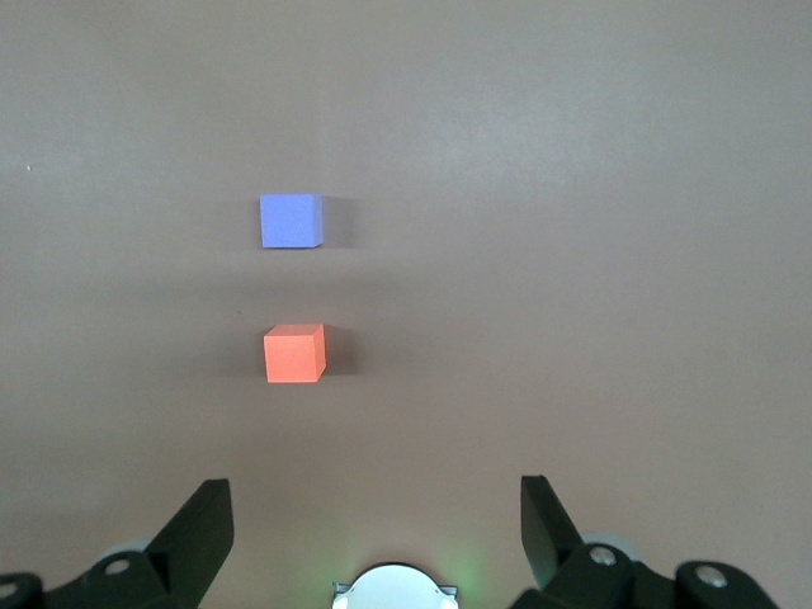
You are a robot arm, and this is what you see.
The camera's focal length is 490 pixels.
the blue block at (288, 216) distance along gripper axis (cm) ... 41.4
claw tip to the orange block at (294, 345) distance (cm) ... 45.0
L/R of the blue block at (288, 216) w.r.t. gripper ... left
